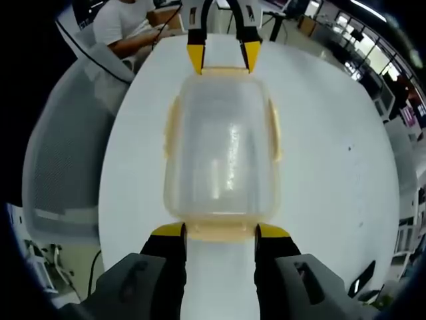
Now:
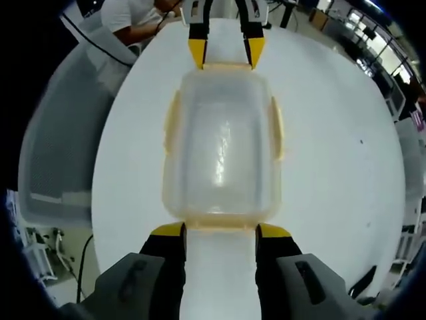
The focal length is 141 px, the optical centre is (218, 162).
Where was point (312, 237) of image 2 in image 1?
[307, 240]
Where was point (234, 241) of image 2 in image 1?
[238, 248]
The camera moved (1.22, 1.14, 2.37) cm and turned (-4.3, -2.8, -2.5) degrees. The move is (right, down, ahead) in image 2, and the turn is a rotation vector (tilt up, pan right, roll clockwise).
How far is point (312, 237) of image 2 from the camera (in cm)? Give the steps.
Match in image 1: (307, 240)
Lens distortion: too large to triangulate
Estimated depth ≈ 16.6 cm
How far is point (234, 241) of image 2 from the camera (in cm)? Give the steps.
Match in image 1: (238, 248)
Lens distortion: too large to triangulate
Estimated depth ≈ 16.8 cm
